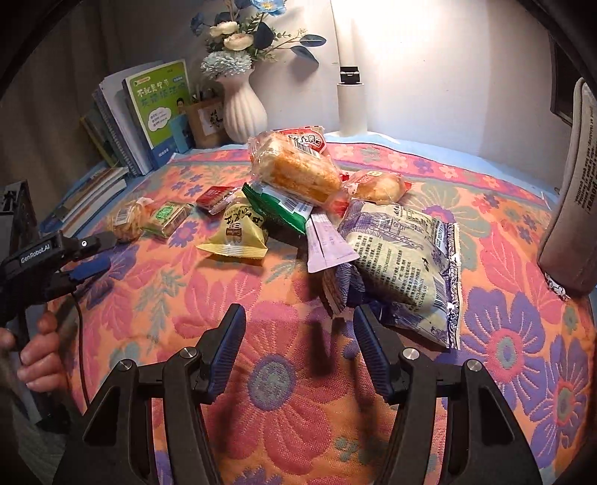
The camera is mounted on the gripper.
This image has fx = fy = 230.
### Please compare the green packet located at (x=283, y=205) and the big blue-and-white bag located at (x=403, y=254) and say which is nearer to the camera.
the big blue-and-white bag

### Can you tell me which is farther away, the floral cloth located at (x=283, y=402) or the wrapped orange bread located at (x=294, y=168)?
the wrapped orange bread

### What's the range from the camera to the yellow packet located at (x=235, y=231) in m?
approximately 0.187 meters

### From this vantage point, how far off is the pale purple sachet located at (x=327, y=243) in m?
approximately 0.128 meters

### Does the camera see point (x=327, y=119) at a greater distance than point (x=311, y=322)?
yes

### the depth at point (x=234, y=356) in m?
approximately 0.096 meters

### Give me the direct distance from point (x=311, y=322) to the yellow packet located at (x=235, y=231). Use m.
approximately 0.096 meters

